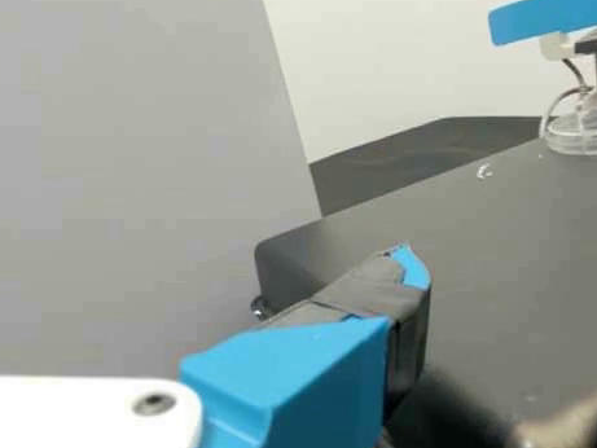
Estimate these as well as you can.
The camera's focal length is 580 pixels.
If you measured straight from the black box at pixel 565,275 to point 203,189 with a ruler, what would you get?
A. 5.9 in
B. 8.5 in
B. 8.5 in
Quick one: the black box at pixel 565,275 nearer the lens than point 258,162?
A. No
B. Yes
B. Yes
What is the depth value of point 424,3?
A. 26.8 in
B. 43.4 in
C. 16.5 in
B. 43.4 in
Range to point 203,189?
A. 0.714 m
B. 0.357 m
B. 0.357 m
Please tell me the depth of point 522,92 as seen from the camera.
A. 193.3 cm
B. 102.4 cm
B. 102.4 cm
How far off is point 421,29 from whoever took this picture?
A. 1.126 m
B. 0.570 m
A. 1.126 m
